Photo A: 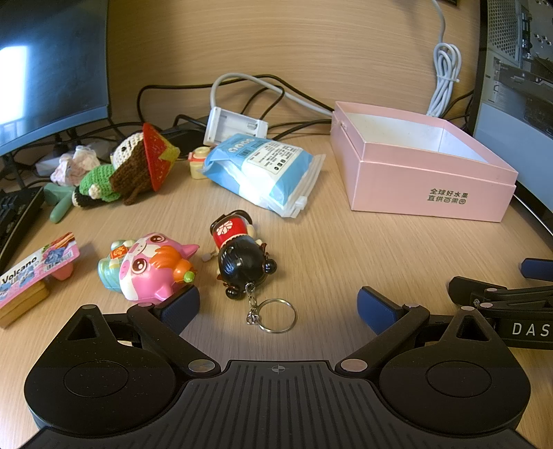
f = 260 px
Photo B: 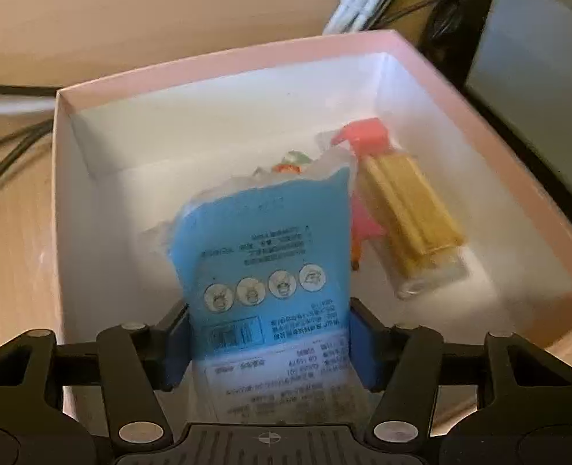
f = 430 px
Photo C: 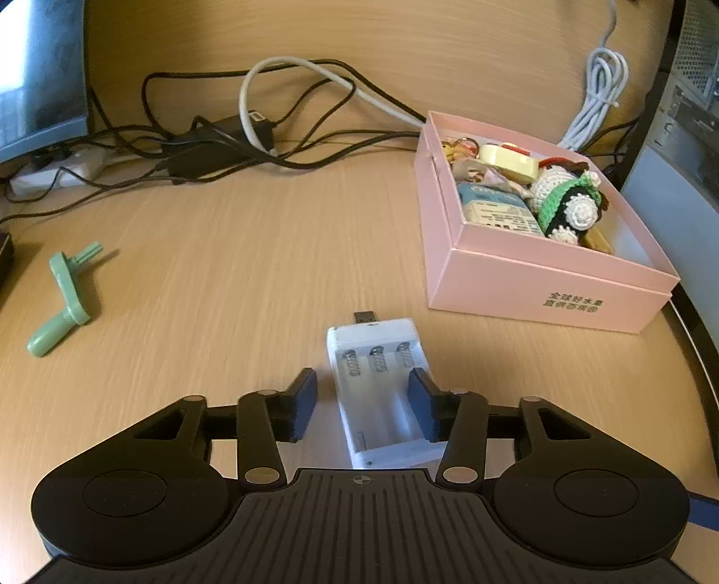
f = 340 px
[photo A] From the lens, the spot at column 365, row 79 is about 35 centimeters away.
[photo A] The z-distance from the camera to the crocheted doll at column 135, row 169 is 21 centimeters.
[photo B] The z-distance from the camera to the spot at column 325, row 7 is 29 centimeters.
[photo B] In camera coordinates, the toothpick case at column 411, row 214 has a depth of 21 centimeters.
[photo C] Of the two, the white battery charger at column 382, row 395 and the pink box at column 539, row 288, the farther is the pink box.
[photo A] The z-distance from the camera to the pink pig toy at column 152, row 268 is 12 centimeters.
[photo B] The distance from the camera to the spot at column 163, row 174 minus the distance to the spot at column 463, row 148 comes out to 3 centimeters.
